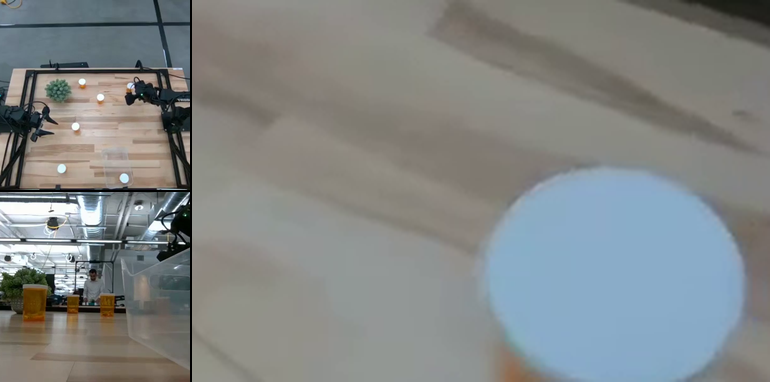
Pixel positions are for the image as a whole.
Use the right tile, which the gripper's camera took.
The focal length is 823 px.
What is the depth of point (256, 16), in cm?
27.4
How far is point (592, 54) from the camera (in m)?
0.25
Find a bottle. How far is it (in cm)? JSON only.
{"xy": [609, 347], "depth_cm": 13.9}
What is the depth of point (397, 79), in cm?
25.5
